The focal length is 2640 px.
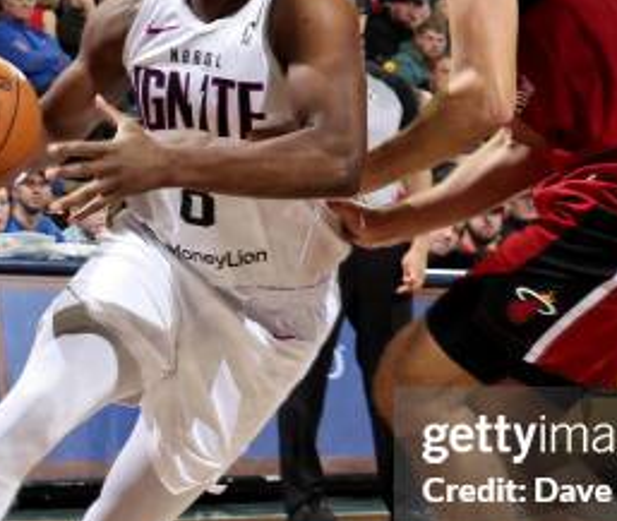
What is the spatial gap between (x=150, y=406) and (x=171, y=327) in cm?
21

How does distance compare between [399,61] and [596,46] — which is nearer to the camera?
[596,46]

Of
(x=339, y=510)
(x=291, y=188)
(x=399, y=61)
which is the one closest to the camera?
(x=291, y=188)

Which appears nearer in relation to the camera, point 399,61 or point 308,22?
point 308,22

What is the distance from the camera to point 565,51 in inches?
213

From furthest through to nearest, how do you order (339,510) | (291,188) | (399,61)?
(399,61), (339,510), (291,188)

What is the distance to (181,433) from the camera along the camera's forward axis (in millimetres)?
5822

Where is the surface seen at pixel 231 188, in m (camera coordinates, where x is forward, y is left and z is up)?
(5.19, 0.15, 0.14)

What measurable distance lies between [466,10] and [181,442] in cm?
124

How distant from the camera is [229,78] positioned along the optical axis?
5731 millimetres

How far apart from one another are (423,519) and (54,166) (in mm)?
6099

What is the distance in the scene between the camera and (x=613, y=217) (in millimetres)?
5371

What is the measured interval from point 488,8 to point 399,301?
570 centimetres

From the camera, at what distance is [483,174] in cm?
575

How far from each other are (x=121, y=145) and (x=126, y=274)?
84cm

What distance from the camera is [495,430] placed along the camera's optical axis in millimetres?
5435

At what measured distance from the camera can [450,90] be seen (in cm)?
514

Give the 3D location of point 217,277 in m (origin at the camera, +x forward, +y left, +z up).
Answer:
(5.83, 0.20, -0.04)

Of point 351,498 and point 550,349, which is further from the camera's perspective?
point 351,498

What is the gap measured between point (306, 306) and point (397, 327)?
16.1 ft

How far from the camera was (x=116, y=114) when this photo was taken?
528 cm

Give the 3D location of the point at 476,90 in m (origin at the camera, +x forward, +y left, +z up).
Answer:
(5.13, -0.33, 0.33)

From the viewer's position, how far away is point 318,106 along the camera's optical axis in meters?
5.46
